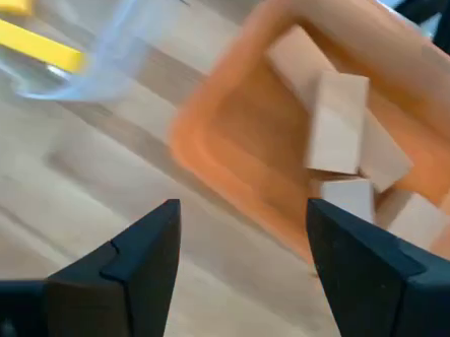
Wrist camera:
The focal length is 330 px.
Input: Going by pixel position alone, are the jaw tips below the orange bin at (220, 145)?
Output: Yes.
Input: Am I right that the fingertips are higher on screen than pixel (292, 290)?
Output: Yes.
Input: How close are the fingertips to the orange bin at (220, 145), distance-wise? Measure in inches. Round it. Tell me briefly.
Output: The orange bin at (220, 145) is located 5 inches from the end effector's fingertips.
